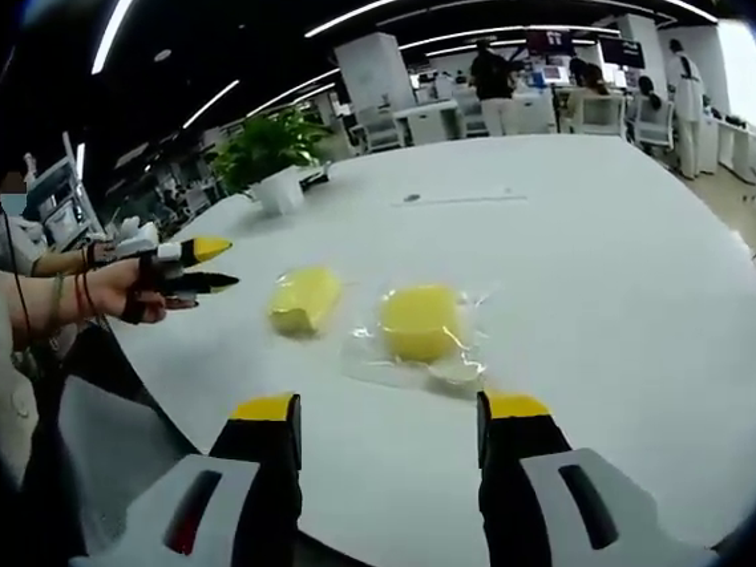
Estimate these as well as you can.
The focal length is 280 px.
[request] Tell me the width of the square yellow block @ (x=420, y=314) in the real world.
[reply] approx. 0.072 m
[request] How far is the square yellow block @ (x=420, y=314) from me, looking through this camera?
[reply] approx. 0.267 m
